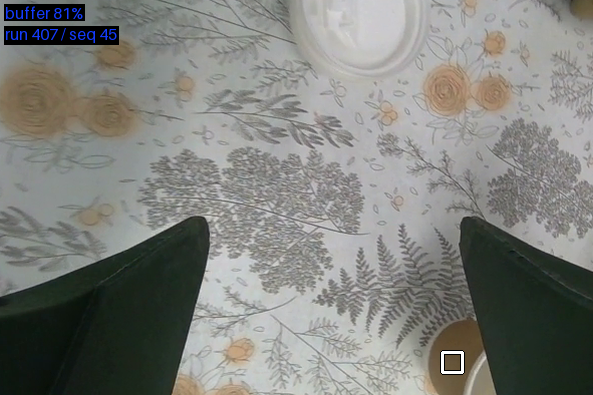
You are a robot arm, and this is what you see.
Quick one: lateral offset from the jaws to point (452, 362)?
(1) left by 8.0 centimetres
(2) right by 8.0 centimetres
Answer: 2
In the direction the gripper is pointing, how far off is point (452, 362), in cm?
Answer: 0.7 centimetres
